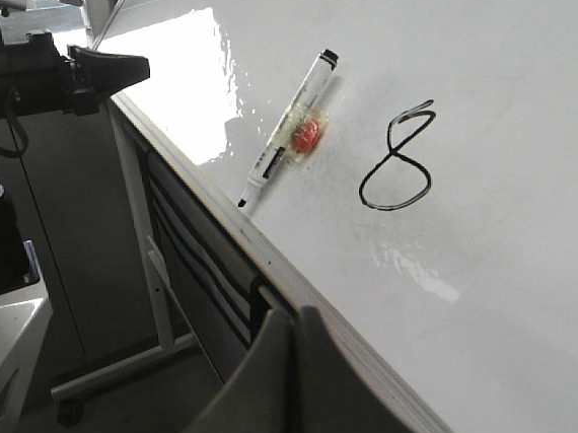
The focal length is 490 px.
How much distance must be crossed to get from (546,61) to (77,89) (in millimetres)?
374

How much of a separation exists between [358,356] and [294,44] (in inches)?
11.71

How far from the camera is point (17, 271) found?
507 millimetres

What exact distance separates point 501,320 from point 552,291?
27mm

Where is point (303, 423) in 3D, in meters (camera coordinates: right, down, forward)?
(0.002, 0.029, 0.071)

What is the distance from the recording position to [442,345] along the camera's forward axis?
0.260m

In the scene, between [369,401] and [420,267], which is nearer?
[369,401]

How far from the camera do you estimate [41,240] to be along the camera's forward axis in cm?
111.0

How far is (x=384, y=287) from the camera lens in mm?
298

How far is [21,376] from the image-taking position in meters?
0.490

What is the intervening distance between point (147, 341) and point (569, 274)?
130.6 cm

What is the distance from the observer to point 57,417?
1.338 meters

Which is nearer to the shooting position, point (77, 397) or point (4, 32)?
point (4, 32)

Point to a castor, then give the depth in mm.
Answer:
(70, 411), 1327 mm

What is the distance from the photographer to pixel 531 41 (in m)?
0.284

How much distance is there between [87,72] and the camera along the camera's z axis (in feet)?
1.441

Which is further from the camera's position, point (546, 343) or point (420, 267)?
point (420, 267)

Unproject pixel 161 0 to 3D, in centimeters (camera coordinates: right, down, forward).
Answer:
(-19.5, -33.1, 76.2)
